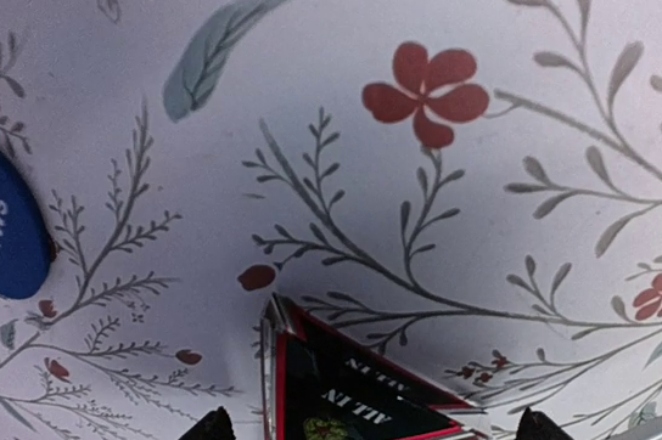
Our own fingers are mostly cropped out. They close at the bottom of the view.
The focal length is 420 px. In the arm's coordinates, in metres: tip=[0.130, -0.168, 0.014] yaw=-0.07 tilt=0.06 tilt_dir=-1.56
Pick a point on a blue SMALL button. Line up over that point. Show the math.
Blue SMALL button: pixel (20, 244)
Going straight down, the gripper lands at: (376, 426)
Error right in the image ≈ -0.091 m
Error up in the image ≈ 0.049 m
Image right, in the arm's axes = (cos(yaw), sin(yaw)) = (cos(-0.07), sin(-0.07)) = (0.998, -0.070)
Image up, in the arm's axes = (-sin(yaw), cos(yaw)) = (0.070, 0.998)
Move = error right · image right + error up · image up = -0.091 · (0.998, -0.070) + 0.049 · (0.070, 0.998) = (-0.087, 0.055) m
New position = tip + move = (0.130, -0.168) + (-0.087, 0.055) = (0.043, -0.113) m
Length of the move = √((-0.087)² + 0.055²) = 0.103 m
Lined up before moving (within 0.02 m)? 0.103 ≥ 0.02, so no
